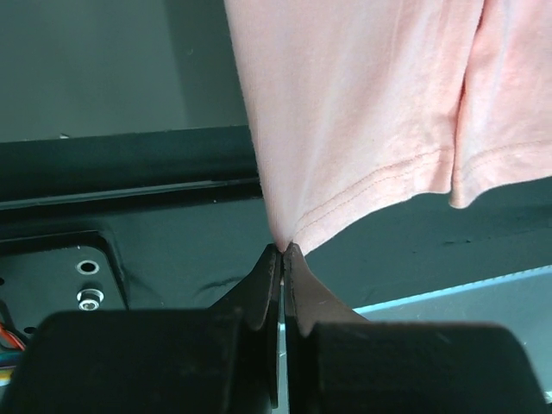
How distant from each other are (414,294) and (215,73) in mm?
239

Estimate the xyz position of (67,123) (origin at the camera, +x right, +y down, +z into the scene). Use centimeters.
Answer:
(-8.7, -3.4, 13.6)

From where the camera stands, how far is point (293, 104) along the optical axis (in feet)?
0.433

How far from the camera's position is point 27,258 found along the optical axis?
0.531 ft

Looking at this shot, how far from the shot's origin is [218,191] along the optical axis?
0.585ft

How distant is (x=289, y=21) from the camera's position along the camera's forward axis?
0.393 feet

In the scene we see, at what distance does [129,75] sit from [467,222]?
0.233 meters

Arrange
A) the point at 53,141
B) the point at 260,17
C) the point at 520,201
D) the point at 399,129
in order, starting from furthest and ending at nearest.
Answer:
the point at 520,201, the point at 399,129, the point at 53,141, the point at 260,17

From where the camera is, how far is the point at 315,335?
0.036 metres

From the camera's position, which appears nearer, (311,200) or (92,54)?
(92,54)

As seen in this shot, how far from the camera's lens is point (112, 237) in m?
0.174

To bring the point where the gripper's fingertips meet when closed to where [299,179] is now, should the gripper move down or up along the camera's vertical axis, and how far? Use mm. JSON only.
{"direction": "up", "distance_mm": 31}

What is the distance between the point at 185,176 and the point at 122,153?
0.031m

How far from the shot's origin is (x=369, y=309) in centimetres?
27.8

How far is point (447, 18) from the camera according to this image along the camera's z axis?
14.7cm

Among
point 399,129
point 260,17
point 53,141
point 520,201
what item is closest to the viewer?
point 260,17

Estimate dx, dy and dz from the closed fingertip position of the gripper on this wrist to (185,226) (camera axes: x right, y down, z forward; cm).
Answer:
(-5.2, -0.9, 3.1)

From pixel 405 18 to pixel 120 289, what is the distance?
0.652 ft

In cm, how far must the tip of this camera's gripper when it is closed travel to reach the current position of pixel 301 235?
1.1

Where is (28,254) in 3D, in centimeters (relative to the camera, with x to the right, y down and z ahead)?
(-12.2, 2.2, 16.1)

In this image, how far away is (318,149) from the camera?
5.77 inches

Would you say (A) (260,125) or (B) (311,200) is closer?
(A) (260,125)

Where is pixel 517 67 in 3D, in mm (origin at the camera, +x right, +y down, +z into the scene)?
(121, -71, 170)

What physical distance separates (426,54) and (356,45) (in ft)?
0.133

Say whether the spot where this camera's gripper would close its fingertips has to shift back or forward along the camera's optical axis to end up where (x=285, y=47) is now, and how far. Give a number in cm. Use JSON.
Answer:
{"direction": "back", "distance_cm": 2.6}

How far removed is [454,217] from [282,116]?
0.166 meters
